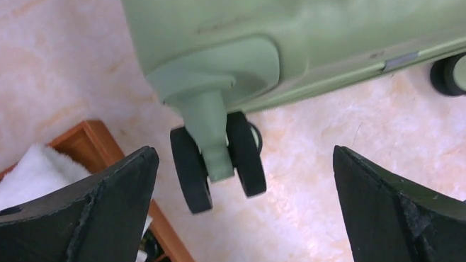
Operator: Tell me which way, left or right, the TCP should go for the caster at x=463, y=73.
Robot: Right
Operator: Tell me the sideways distance I'd have to cover to line up with the black wheel at x=190, y=166.
Robot: Left by 3.2 centimeters
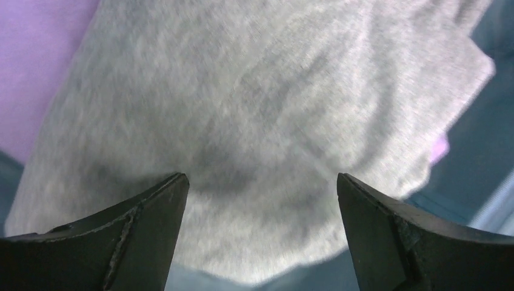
Operator: Tell me which way, left or right, the TCP should go for the purple cloth at x=43, y=24.
Robot: Left
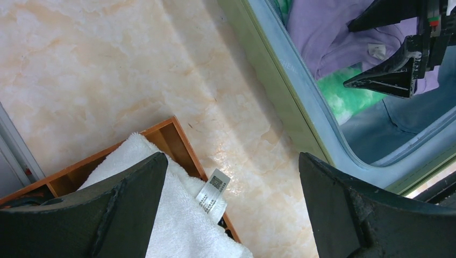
Operator: Tell me which way, left or right, the TCP should go for the purple cloth at x=331, y=48.
Robot: Right
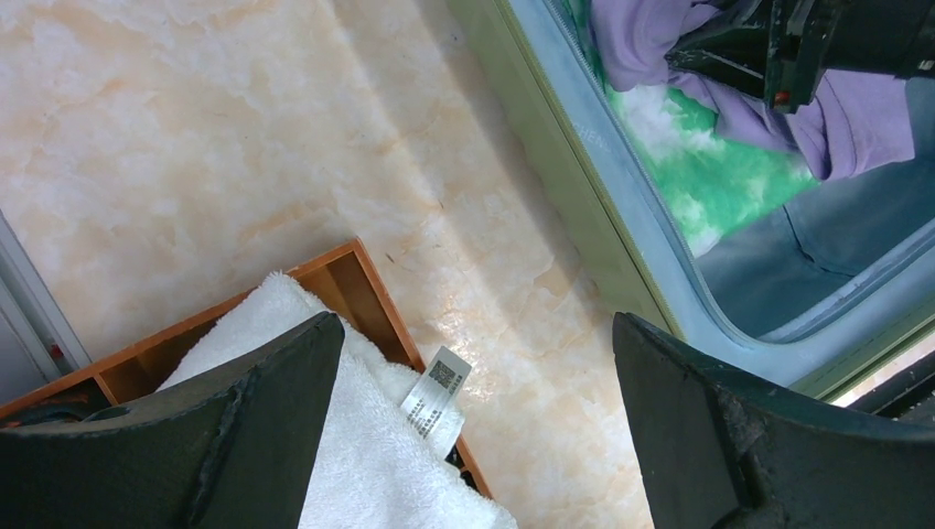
Operator: Tell me which way, left or right, the TCP should go for the purple cloth at x=848, y=131.
Robot: Right
